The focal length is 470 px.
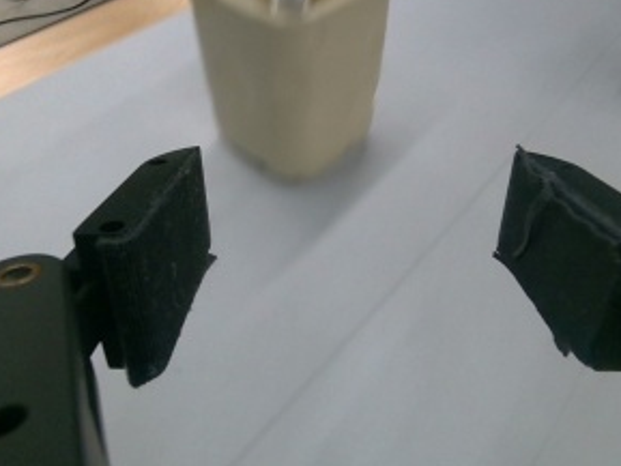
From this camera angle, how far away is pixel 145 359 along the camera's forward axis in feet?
0.27

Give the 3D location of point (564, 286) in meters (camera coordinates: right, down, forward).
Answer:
(0.048, 0.010, 0.086)

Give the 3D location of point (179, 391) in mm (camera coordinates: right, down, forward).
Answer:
(-57, 69, 206)

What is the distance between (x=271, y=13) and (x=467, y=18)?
27.5 cm

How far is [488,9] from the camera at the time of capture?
408 mm

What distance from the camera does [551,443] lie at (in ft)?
0.63

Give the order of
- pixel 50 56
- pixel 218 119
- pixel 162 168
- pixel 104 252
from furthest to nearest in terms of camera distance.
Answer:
pixel 50 56
pixel 218 119
pixel 162 168
pixel 104 252

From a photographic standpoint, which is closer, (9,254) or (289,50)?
(289,50)

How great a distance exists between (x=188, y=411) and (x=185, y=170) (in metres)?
0.14

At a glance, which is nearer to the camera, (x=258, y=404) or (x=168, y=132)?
(x=258, y=404)

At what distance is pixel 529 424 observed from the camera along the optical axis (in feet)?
0.65

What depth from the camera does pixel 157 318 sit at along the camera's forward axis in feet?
0.28

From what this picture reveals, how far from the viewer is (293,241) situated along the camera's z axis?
0.834ft

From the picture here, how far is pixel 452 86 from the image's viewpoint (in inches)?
13.29

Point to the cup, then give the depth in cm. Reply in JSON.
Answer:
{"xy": [293, 59], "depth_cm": 20.6}

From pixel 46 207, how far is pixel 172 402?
14.3 cm

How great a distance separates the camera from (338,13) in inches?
7.96

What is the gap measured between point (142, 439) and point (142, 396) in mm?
18
